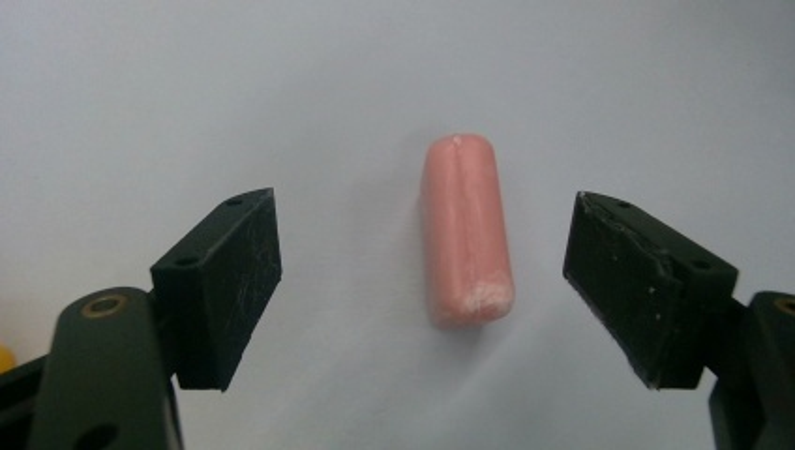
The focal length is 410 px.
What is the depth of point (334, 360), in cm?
19.2
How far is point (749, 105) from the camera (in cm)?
23.8
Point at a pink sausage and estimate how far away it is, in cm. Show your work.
Pixel: (467, 246)
Endpoints: (450, 135), (474, 325)
Size in pixels = sqrt((474 - 450)^2 + (325 - 135)^2) = 192 px
True size ≈ 7.8 cm
Distance = focal length * true size / size in pixels = 410 * 7.8 / 192 = 16.7 cm
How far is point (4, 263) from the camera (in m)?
0.206
